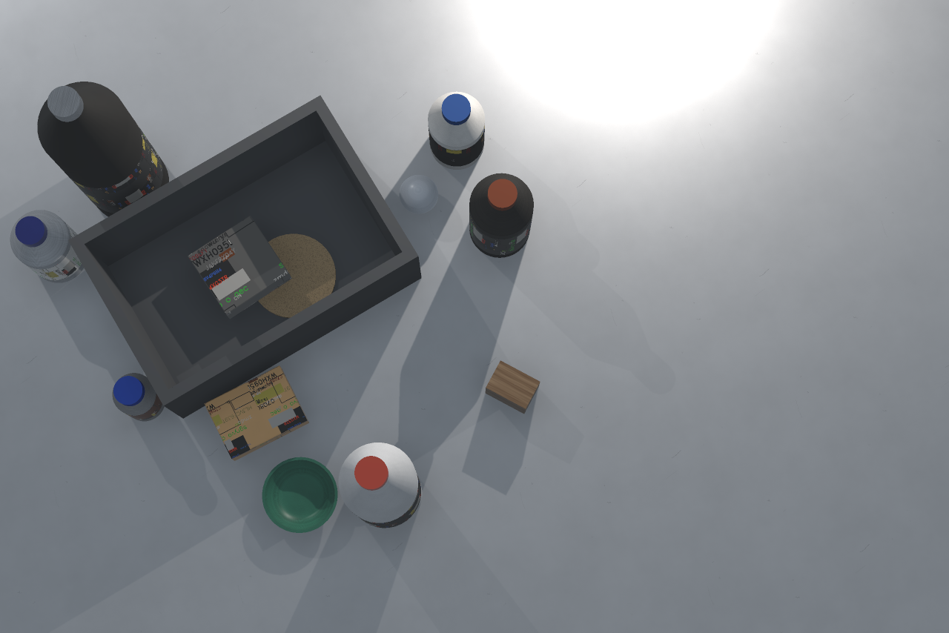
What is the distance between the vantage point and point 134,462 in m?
1.830

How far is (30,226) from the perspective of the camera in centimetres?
174.2

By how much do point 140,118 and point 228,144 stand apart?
10.3cm

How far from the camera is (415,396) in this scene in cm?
184.3

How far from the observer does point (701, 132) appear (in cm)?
189.4

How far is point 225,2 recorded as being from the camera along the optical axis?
6.290 ft

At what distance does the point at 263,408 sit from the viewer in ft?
5.950

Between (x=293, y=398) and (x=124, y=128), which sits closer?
(x=124, y=128)

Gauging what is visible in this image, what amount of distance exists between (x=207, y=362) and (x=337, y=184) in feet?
0.796

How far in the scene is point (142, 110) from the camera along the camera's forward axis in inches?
74.64

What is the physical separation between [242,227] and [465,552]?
1.391 ft

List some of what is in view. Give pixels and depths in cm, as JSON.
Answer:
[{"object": "bottle", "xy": [380, 485], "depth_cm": 152.7}, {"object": "coaster", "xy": [304, 273], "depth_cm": 185.8}]

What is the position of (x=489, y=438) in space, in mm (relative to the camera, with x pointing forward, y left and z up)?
(1836, -16, -132)

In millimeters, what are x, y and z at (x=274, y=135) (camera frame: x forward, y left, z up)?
(1770, 208, 189)

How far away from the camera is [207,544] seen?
1.816 meters

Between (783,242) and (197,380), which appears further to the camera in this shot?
(783,242)

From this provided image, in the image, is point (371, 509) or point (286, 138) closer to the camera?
point (371, 509)

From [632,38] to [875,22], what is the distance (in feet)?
0.902
